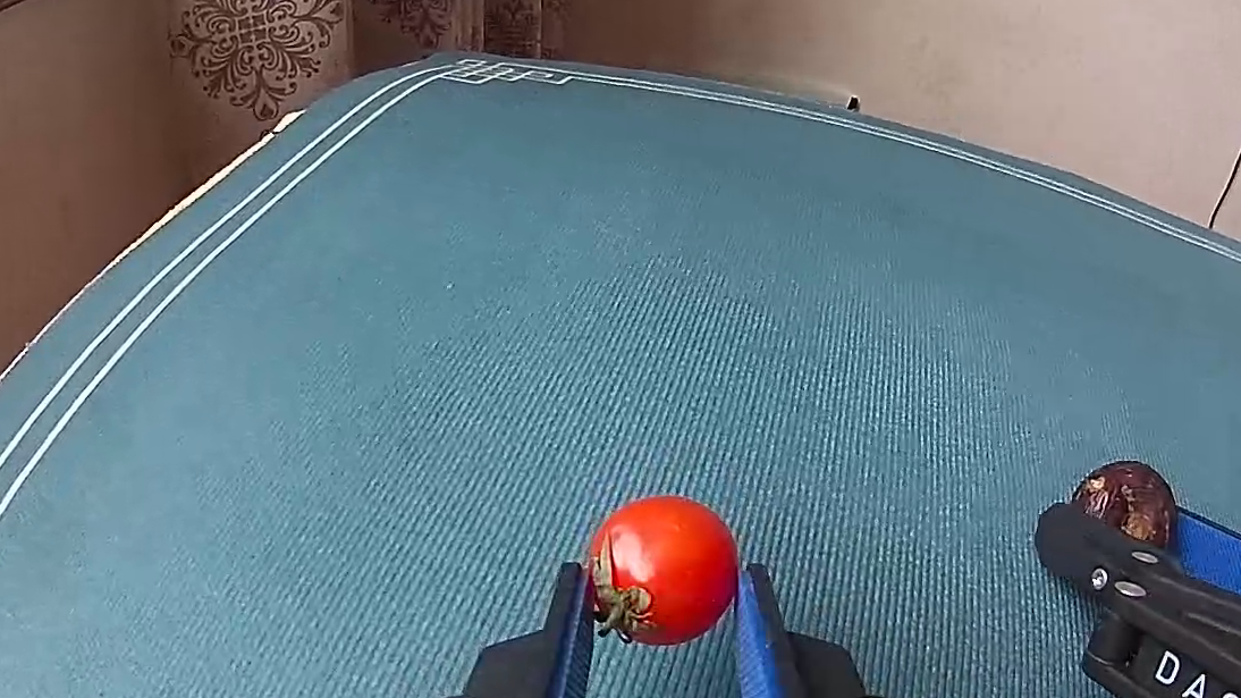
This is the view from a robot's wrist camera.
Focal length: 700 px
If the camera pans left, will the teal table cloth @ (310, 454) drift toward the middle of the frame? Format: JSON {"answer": "yes"}
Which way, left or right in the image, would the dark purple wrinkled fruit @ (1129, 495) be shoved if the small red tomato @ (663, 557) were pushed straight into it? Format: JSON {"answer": "right"}
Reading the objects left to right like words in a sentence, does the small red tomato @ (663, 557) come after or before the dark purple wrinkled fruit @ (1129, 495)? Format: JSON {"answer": "before"}
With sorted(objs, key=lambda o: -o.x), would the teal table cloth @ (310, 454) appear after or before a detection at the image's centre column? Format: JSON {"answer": "after"}
